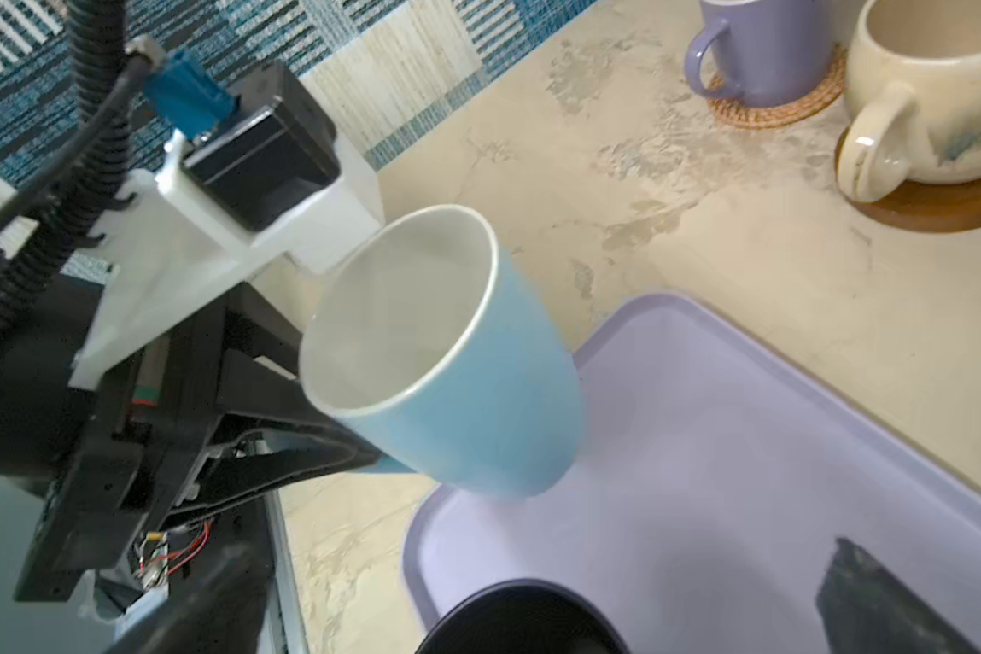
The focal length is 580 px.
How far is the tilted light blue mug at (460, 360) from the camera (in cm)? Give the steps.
Actual span ≈ 7.5 cm
Edge pixels: (353, 432), (543, 306)
Span in pixels = sqrt((543 - 353)^2 + (432 - 306)^2) = 228 px
Distance = focal length * actual span / span in pixels = 580 * 7.5 / 228 = 19.1 cm
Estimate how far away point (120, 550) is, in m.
0.16
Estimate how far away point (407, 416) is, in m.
0.18
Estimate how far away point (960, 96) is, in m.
0.27
